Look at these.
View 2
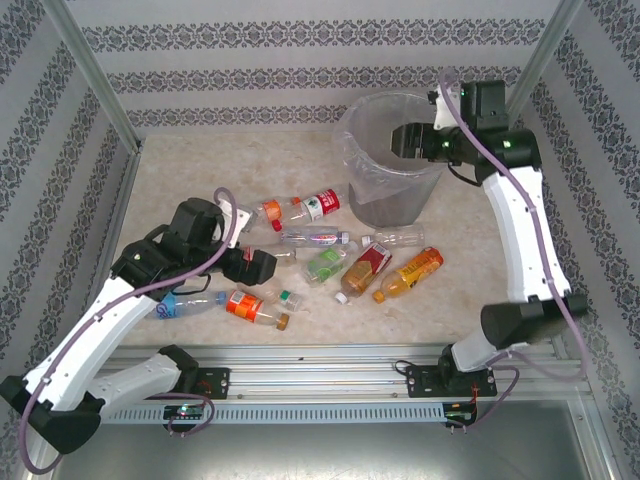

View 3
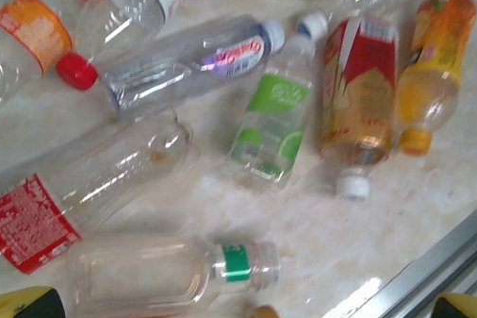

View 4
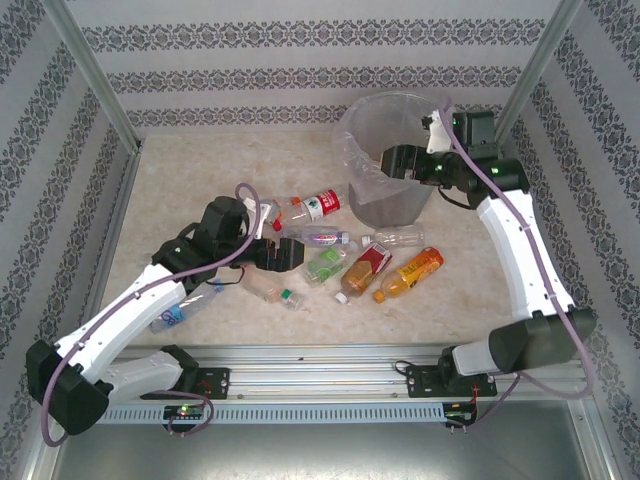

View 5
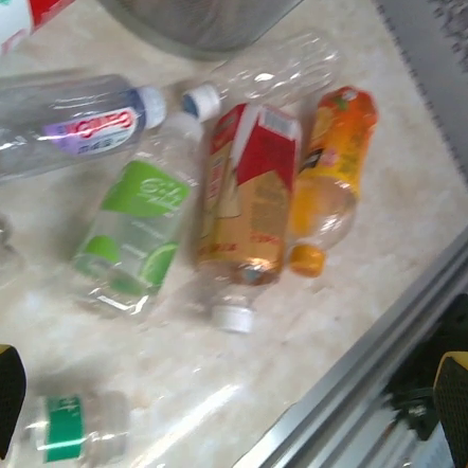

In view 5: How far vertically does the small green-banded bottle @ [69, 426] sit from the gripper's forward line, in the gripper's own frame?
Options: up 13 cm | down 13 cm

down 13 cm

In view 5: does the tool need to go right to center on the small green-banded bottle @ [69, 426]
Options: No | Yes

No

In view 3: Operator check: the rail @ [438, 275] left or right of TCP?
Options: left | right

right

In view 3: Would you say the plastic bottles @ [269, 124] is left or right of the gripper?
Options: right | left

right

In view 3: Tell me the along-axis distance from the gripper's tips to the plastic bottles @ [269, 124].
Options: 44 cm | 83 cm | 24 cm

24 cm

